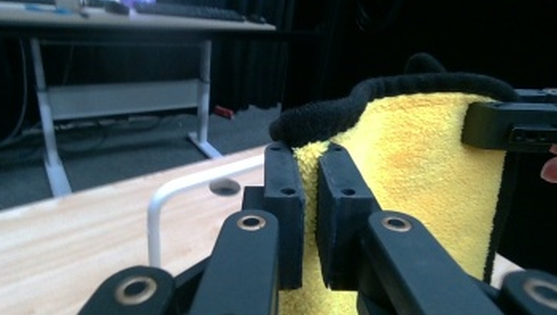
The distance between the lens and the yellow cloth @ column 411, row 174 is 0.17 m.
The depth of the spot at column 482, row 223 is 0.19 m.
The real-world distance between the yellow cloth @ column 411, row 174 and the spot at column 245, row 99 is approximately 2.50 m.
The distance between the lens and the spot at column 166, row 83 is 1.73 m.
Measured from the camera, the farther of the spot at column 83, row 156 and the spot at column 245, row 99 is the spot at column 245, row 99.
